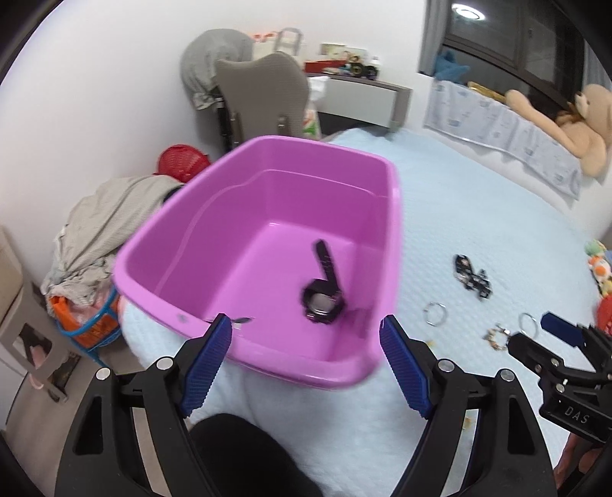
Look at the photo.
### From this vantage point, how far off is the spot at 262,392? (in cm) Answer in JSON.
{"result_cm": 27.1}

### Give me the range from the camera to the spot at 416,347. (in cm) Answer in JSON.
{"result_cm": 8.3}

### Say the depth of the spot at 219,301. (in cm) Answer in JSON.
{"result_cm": 35.5}

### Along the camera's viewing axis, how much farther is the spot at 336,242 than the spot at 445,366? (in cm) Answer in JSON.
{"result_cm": 39.8}

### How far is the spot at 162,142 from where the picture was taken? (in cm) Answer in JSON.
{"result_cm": 94.6}

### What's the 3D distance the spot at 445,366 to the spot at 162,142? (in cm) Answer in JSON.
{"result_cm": 134.3}

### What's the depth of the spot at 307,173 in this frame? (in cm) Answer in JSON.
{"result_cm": 40.5}

